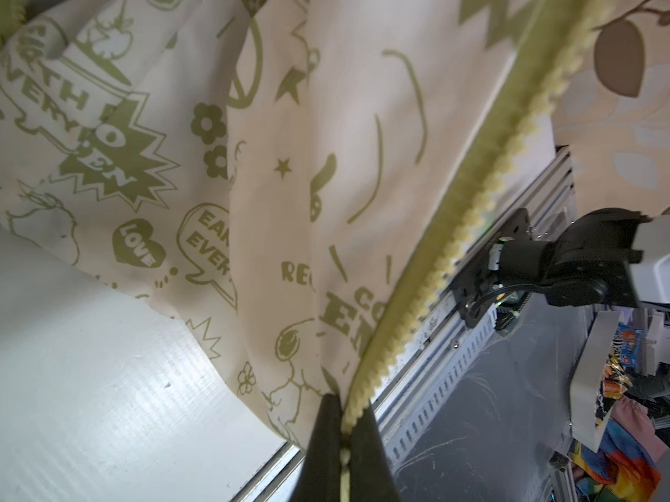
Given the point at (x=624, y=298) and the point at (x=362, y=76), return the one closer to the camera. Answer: point at (x=362, y=76)
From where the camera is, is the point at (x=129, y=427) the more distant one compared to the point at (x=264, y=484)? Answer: no
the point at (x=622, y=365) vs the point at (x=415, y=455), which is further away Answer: point at (x=622, y=365)
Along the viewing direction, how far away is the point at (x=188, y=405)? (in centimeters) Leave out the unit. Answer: 19
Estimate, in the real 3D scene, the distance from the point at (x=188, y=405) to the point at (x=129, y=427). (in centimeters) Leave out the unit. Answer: 3
